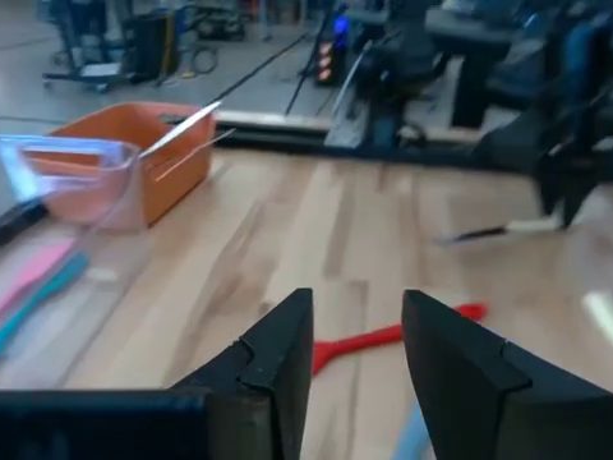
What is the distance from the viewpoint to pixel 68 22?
3765 millimetres

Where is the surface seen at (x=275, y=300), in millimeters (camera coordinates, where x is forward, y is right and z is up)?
(355, -26, -61)

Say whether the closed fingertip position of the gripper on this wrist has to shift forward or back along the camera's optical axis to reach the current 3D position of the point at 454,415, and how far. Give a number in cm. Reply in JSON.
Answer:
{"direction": "back", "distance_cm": 3.5}

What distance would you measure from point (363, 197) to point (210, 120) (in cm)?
21.8

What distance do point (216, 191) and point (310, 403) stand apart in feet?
1.056

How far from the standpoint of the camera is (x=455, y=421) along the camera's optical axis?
0.241 feet

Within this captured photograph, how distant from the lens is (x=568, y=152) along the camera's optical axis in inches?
15.78

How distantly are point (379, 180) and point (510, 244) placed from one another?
0.625 ft

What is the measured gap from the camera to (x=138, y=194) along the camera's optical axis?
1.342 ft

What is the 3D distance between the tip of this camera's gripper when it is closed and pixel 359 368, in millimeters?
205

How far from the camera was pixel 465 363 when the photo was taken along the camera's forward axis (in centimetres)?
6.8

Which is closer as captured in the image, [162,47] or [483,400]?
[483,400]

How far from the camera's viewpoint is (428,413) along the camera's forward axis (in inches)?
3.40

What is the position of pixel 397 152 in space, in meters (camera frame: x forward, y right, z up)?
(0.599, 0.133, 0.113)

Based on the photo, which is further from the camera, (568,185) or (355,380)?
(568,185)

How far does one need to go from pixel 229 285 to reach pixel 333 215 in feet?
0.530

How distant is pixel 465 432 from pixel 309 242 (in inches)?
14.34

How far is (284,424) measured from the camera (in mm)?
68

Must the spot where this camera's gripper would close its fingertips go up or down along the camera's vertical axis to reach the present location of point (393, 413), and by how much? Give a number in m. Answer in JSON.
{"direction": "down", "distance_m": 0.099}

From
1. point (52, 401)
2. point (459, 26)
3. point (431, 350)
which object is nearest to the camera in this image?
point (52, 401)

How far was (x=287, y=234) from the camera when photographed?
444 millimetres

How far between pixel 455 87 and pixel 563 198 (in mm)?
518

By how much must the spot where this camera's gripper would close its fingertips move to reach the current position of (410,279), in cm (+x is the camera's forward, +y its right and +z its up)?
(27.3, 8.3, -2.6)

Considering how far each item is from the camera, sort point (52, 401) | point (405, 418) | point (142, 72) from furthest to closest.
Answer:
point (142, 72) > point (405, 418) > point (52, 401)

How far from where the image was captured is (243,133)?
65.1 centimetres

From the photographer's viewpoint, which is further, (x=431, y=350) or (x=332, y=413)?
(x=332, y=413)

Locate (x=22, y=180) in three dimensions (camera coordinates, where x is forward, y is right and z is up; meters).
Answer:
(0.412, -0.278, 0.048)
